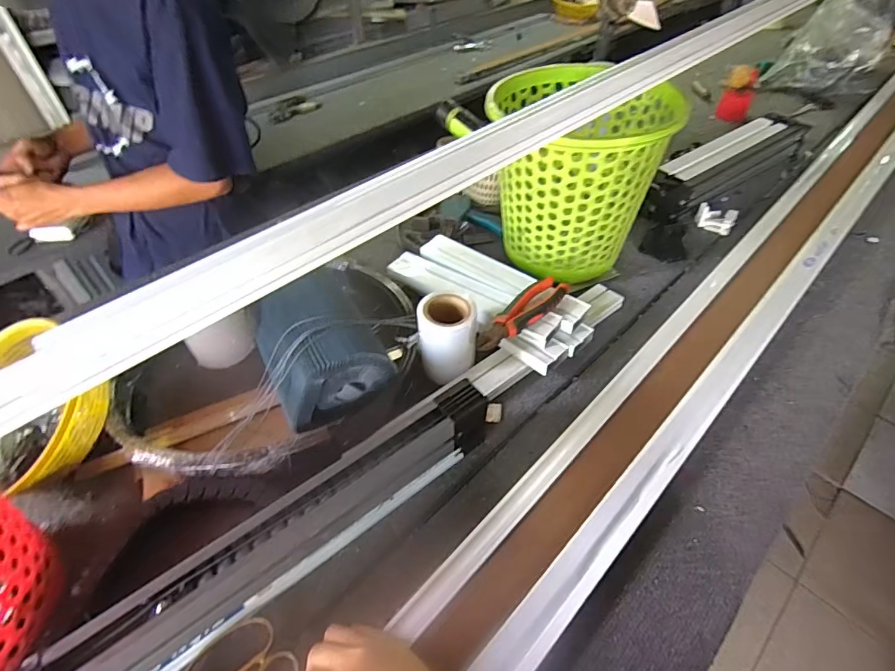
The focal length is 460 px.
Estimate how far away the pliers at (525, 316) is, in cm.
58.7
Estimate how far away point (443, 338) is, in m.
0.530
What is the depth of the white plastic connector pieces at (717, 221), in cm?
80.0
